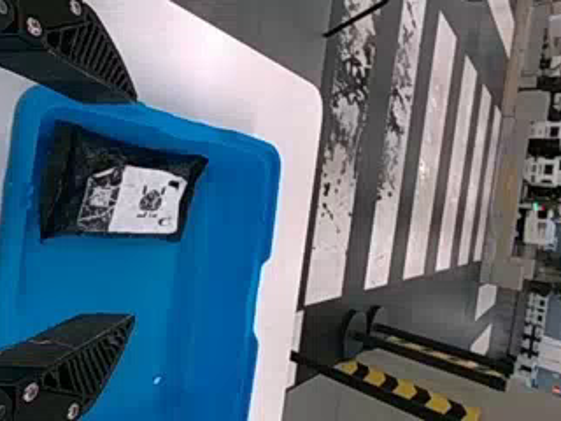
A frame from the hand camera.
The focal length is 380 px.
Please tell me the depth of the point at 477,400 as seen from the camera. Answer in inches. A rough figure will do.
86 in
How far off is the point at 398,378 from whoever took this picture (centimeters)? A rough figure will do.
236 cm
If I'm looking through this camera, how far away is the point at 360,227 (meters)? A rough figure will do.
2.44 m
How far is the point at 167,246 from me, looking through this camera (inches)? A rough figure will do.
15 in
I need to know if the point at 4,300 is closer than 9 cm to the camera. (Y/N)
N
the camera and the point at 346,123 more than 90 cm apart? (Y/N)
Y
